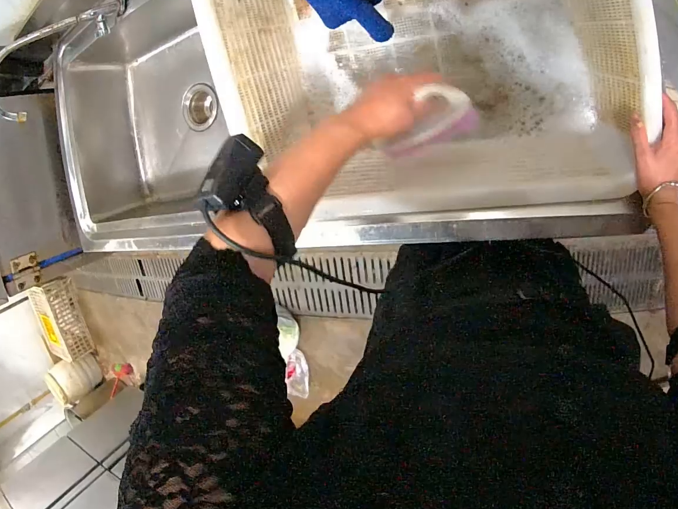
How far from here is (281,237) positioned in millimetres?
312

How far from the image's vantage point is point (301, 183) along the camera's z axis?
12.63 inches

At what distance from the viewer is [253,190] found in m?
0.29

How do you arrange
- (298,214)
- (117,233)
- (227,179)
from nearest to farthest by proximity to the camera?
(227,179), (298,214), (117,233)

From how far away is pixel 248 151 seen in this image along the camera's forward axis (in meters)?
0.29

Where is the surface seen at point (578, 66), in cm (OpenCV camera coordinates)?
(35.0, -26.8, 38.7)

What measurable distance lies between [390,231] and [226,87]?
29.4 centimetres

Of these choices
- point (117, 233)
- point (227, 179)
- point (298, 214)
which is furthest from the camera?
point (117, 233)

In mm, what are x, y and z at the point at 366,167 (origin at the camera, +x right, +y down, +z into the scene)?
(40, -126, 516)

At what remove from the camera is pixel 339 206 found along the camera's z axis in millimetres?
476

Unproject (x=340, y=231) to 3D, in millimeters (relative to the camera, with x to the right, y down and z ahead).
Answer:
(2, -31, 491)

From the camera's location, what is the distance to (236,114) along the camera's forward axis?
0.45m

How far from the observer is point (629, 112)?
12.38 inches

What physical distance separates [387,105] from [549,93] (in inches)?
10.59

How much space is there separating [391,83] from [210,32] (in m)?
0.26

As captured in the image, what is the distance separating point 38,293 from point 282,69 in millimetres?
3429

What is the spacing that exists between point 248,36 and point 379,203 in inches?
12.30

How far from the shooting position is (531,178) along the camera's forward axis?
0.40m

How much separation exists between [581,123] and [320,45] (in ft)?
1.42

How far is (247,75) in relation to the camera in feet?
1.51

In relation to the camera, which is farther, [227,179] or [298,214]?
[298,214]
